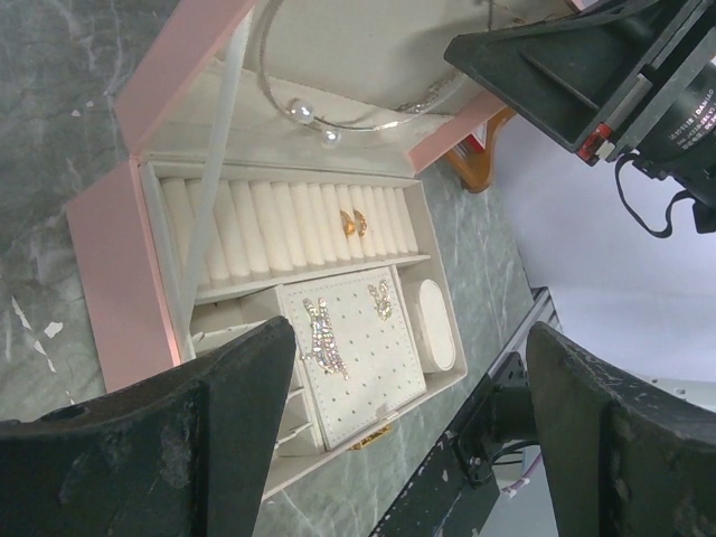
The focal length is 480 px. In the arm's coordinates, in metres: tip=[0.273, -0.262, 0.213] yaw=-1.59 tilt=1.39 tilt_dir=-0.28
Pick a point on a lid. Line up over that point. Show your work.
Lid: pixel (351, 53)
Where the gripper would land: (108, 380)
Gap right in the image ≈ 0.009 m
Gap up in the image ≈ 0.146 m
Image right, in the arm's axes = (cos(yaw), sin(yaw)) = (cos(-1.59), sin(-1.59)) = (-0.019, -1.000)
Image up, in the arm's axes = (-sin(yaw), cos(yaw)) = (1.000, -0.019)
Move = gap right · image right + gap up · image up = 0.009 · (-0.019, -1.000) + 0.146 · (1.000, -0.019) = (0.146, -0.012) m
Target = tip + move = (0.273, -0.262) + (0.146, -0.012) = (0.419, -0.274) m
Distance to move = √(0.146² + (-0.012)²) = 0.146 m
Lined up already (within 0.02 m)? 0.146 ≥ 0.02, so no
